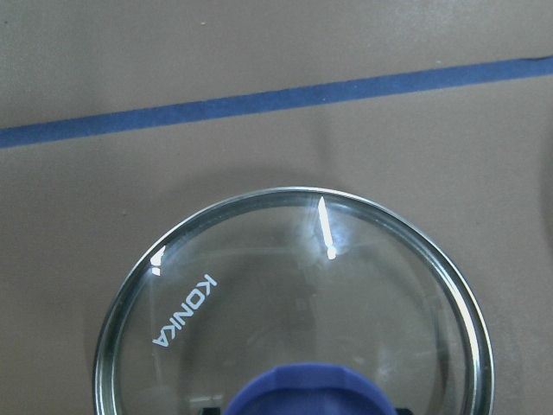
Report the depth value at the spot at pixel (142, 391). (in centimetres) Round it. 20cm
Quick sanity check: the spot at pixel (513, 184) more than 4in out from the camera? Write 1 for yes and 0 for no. 1
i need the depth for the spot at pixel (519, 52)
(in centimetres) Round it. 20cm
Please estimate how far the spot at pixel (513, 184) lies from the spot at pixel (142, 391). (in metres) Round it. 0.21m
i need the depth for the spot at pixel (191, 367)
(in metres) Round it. 0.20m
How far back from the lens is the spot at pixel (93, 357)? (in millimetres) 201mm
